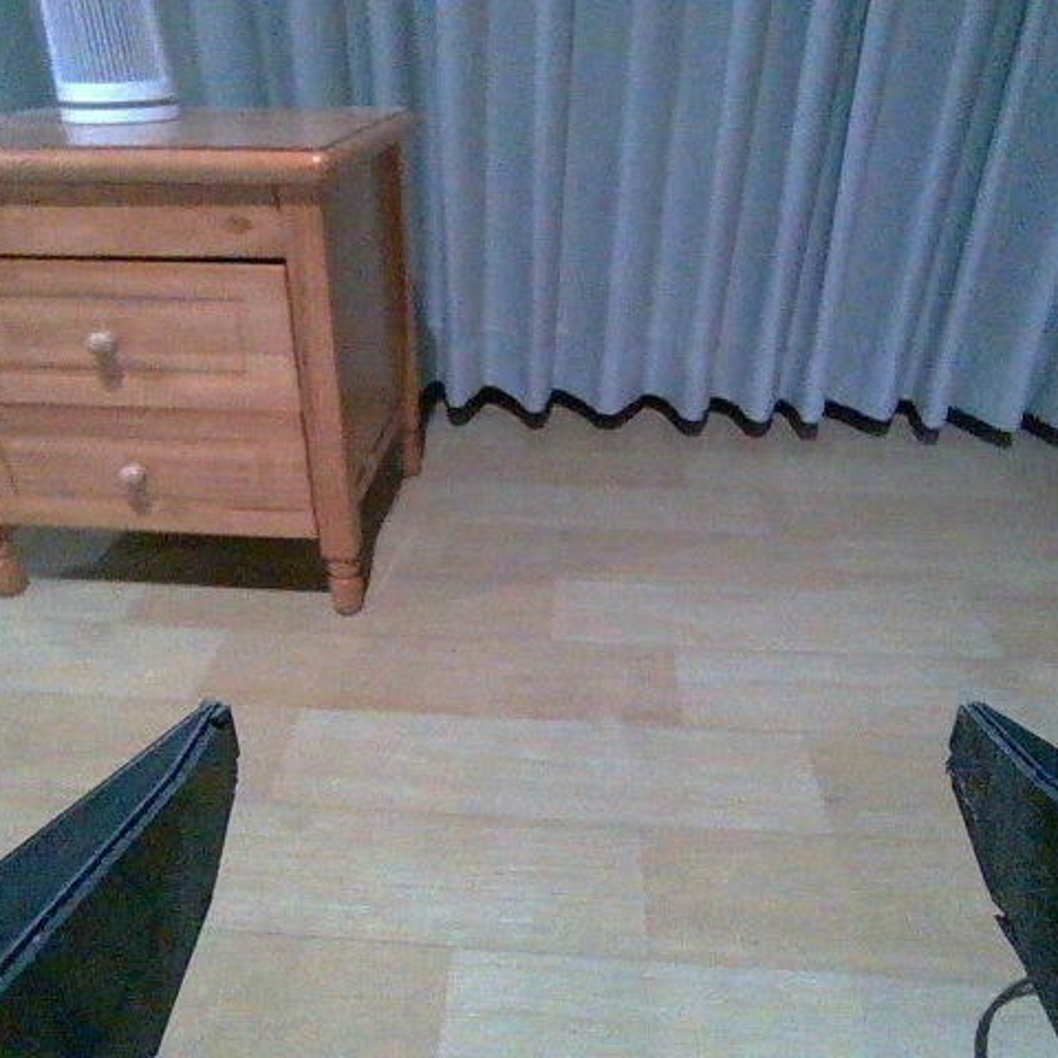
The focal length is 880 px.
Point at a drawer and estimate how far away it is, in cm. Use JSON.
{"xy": [23, 331], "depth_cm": 83.9}
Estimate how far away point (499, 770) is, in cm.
81.9
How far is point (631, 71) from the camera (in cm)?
111.3
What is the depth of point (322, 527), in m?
0.920
